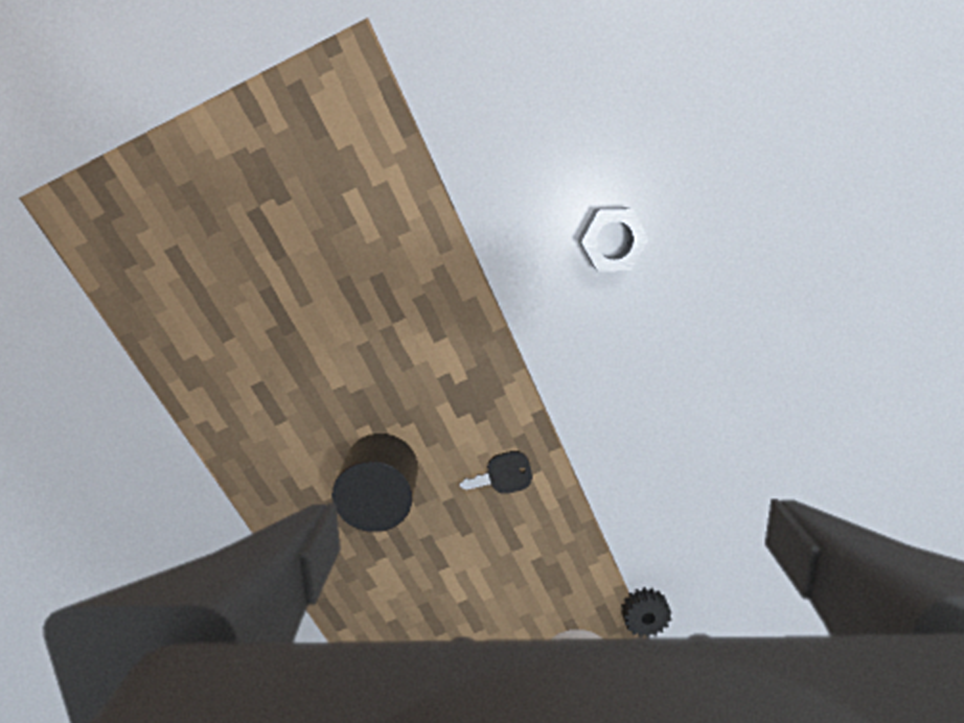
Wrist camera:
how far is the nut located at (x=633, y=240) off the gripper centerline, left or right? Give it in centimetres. Right by 5.9 cm.
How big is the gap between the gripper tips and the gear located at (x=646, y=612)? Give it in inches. 13.3 in.
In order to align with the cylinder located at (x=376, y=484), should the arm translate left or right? Left.
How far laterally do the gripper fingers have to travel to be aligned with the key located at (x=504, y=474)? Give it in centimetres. Left by 1.3 cm.
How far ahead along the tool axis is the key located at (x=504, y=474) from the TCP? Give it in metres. 0.259 m.
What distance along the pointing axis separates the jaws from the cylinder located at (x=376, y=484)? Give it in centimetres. 21.5 cm.
